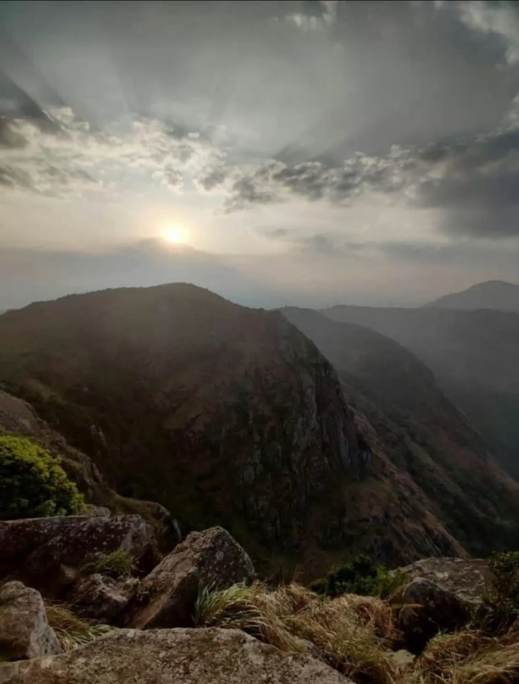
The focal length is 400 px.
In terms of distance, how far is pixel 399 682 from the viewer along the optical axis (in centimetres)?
376

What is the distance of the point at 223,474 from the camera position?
5128cm

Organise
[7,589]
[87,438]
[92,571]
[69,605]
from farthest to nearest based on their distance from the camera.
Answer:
[87,438], [92,571], [69,605], [7,589]

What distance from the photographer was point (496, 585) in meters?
5.36

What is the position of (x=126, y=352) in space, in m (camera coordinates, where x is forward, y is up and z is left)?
(55.91, -1.42, 18.73)

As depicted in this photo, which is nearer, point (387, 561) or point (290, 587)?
point (290, 587)

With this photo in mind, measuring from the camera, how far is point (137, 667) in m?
3.05

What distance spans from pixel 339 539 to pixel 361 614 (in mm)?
56575

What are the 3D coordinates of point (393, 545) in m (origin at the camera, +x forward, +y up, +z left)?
(55.69, -28.55, -18.80)

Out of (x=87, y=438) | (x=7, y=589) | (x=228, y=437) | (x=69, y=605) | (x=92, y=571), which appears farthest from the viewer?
(x=228, y=437)

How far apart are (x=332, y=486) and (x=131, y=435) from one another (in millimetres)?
34018

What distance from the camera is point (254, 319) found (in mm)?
67062

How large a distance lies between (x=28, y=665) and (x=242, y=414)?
53686mm

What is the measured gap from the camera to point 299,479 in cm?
5866

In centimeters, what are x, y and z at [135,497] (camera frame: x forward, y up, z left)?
(4047, -1584, 1268)

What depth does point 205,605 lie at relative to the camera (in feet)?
15.7

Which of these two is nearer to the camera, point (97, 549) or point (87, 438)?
point (97, 549)

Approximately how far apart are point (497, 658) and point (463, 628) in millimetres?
1489

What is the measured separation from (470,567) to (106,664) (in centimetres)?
1015

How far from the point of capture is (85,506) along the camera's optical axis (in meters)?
12.5

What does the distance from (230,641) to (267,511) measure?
53513mm

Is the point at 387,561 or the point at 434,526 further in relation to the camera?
the point at 434,526

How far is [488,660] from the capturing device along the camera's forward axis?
3744 mm
